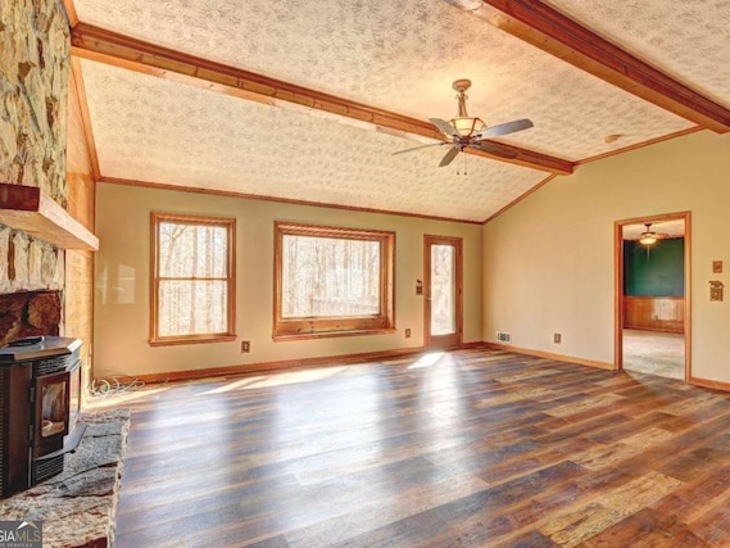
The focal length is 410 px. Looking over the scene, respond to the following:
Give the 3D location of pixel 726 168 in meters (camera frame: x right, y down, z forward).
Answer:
(4.04, -1.18, 4.53)

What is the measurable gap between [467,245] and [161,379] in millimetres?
5216

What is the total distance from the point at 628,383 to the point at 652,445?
6.95 ft

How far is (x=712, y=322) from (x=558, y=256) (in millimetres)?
2066

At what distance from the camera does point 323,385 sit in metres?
4.70

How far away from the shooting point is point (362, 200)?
603cm

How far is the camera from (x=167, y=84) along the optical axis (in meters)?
3.46

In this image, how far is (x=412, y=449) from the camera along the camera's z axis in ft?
9.53

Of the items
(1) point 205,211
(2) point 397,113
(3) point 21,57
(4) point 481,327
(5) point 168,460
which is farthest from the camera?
(4) point 481,327

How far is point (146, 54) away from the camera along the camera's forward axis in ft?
9.65

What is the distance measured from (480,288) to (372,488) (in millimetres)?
5615

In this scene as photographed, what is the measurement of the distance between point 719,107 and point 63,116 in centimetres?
566

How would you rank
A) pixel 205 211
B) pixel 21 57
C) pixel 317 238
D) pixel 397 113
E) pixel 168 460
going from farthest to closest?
pixel 317 238 > pixel 205 211 > pixel 397 113 > pixel 168 460 > pixel 21 57

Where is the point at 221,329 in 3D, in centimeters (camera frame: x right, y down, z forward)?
(-185, 71, 533)

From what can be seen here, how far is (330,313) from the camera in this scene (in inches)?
245

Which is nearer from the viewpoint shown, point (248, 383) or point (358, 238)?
point (248, 383)

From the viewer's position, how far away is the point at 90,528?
1.55 m

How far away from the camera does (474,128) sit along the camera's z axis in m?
3.47

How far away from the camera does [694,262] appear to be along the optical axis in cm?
479

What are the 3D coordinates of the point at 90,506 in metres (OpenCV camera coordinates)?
(-1.12, 0.95, 1.69)

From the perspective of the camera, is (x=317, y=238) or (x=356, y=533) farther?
(x=317, y=238)

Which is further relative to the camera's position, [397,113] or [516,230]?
[516,230]

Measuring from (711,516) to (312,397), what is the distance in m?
3.15
